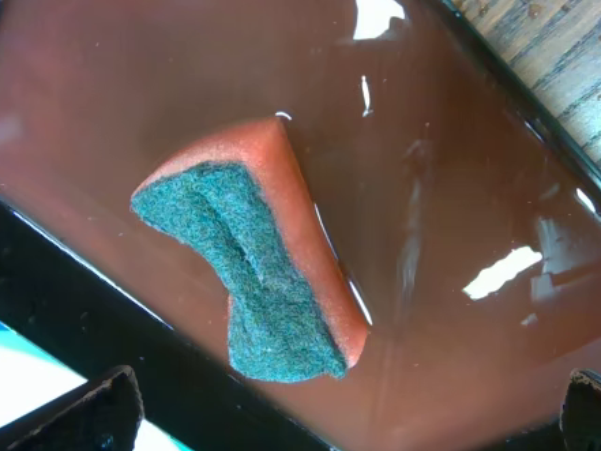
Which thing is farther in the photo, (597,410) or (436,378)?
(436,378)

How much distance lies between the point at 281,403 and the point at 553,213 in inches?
6.23

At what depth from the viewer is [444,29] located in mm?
123

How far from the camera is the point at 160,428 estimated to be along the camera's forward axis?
19.9 cm

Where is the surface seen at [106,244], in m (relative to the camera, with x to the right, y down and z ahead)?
(-0.083, 0.008, 0.202)

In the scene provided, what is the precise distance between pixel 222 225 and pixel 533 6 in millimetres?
109

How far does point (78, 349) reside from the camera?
0.196 metres

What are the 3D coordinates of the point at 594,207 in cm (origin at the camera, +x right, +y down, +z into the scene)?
(9.6, -0.6, 13.4)

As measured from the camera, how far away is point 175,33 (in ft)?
0.480

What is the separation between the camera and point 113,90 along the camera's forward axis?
16.3 cm

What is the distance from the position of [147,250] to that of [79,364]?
0.055 metres

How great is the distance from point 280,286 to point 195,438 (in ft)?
0.326

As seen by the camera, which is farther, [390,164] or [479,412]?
[479,412]

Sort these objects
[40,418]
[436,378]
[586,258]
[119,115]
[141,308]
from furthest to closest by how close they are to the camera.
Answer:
[141,308]
[436,378]
[119,115]
[586,258]
[40,418]

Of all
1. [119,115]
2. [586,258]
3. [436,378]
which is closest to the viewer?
[586,258]

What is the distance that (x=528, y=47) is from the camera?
119 millimetres

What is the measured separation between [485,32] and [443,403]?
0.513ft

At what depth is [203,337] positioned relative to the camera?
21.5 centimetres

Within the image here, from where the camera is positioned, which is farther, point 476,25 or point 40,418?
point 476,25

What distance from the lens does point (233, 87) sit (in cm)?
15.0

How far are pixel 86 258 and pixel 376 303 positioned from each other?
13.2cm

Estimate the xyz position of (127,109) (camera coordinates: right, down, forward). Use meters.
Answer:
(-0.061, -0.041, 0.166)

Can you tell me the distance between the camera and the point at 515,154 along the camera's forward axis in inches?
5.24
